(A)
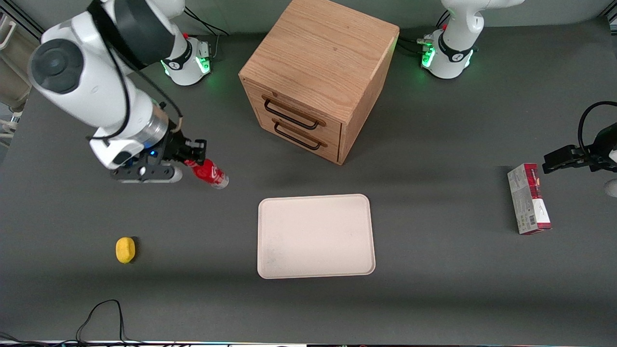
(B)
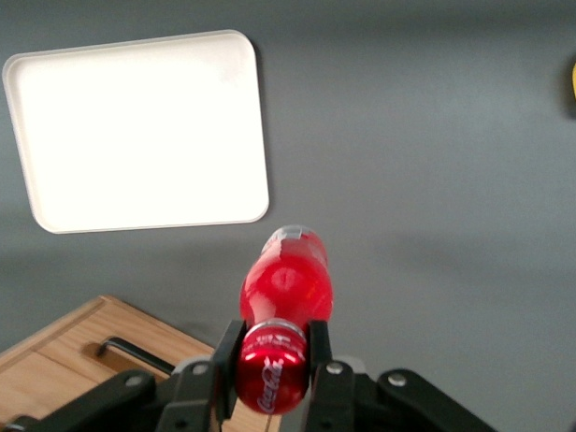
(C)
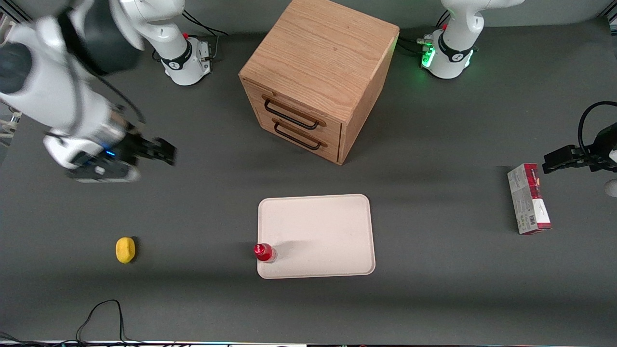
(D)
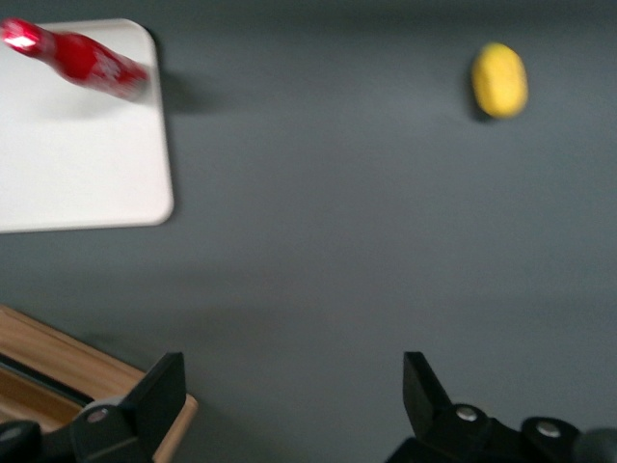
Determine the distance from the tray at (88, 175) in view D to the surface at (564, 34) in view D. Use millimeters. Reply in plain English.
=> The distance of the tray at (88, 175) in view D from the surface at (564, 34) in view D is about 673 mm.
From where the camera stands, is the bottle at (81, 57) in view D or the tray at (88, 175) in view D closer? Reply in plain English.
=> Out of the bottle at (81, 57) in view D and the tray at (88, 175) in view D, closest to the camera is the bottle.
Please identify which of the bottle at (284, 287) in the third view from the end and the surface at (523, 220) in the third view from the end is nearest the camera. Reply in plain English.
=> Of the bottle at (284, 287) in the third view from the end and the surface at (523, 220) in the third view from the end, the one in front from the camera's view is the bottle at (284, 287) in the third view from the end.
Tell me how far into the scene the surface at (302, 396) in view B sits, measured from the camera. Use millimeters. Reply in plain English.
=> The distance between the camera and the surface at (302, 396) in view B comes out to 126 mm.
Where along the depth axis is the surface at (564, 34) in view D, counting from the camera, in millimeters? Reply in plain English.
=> The camera sees the surface at (564, 34) in view D at a depth of 486 mm.
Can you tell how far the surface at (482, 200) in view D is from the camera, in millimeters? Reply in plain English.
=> The distance from the camera to the surface at (482, 200) in view D is 525 mm.
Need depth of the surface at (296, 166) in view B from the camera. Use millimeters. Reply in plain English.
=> The distance between the camera and the surface at (296, 166) in view B comes out to 532 mm.
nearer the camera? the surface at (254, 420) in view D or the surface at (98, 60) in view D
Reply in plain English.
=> Of the surface at (254, 420) in view D and the surface at (98, 60) in view D, nearest the camera position is the surface at (98, 60) in view D.
